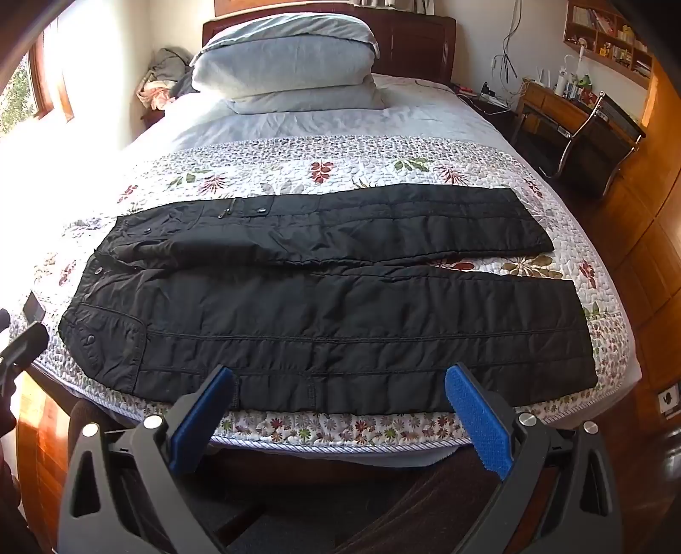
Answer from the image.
Estimate the distance that separates the flower quilt @ (341, 166) and the point at (471, 361). around 522 millimetres
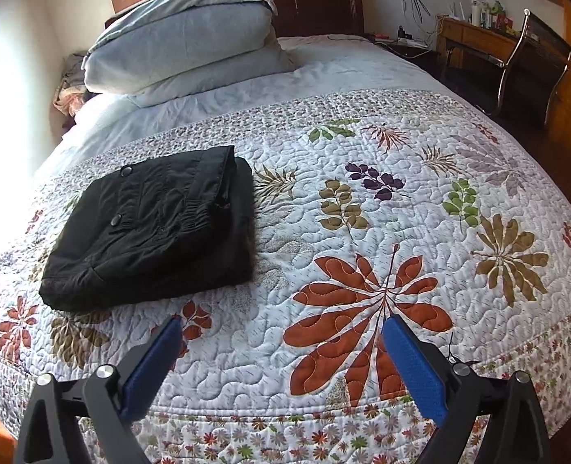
Estimate the distance that separates the point at (347, 109) and the pants @ (151, 229). around 478 millimetres
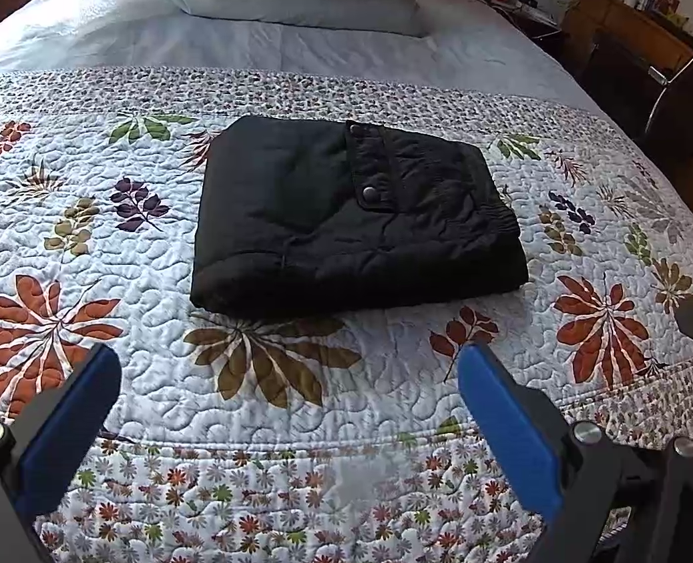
Estimate the distance that separates the point at (359, 221) and the bed @ (86, 223). around 300 millimetres
